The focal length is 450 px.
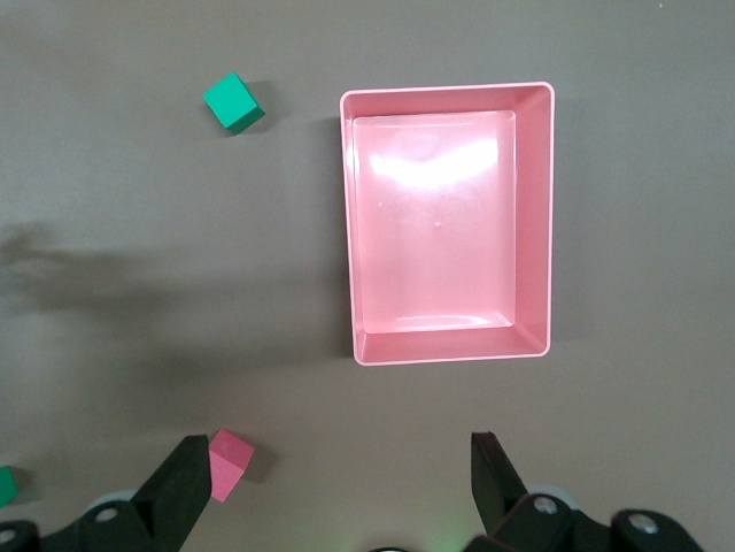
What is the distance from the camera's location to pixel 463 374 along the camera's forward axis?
0.66 meters

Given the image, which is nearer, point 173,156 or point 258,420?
point 173,156

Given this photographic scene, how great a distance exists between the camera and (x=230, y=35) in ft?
1.87

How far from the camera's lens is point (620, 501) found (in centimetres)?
70.6

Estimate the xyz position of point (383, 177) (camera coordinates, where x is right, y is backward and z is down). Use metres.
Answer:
(0.017, -0.608, -0.137)

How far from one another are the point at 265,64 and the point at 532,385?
58.8 centimetres

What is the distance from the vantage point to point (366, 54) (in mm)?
575

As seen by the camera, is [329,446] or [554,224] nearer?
[554,224]

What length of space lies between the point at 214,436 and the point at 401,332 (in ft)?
1.09

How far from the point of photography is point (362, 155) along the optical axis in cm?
60.2

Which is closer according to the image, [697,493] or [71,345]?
[71,345]

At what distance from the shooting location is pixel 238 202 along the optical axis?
61.3 centimetres

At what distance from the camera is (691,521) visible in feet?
2.34

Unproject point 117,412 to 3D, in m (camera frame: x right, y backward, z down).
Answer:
(-0.388, -0.677, 0.206)

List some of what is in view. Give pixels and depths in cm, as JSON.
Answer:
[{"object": "pink bin", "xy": [448, 224], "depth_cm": 62.1}]

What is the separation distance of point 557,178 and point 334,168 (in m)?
0.30

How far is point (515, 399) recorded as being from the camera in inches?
26.41

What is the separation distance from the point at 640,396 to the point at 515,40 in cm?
54.4
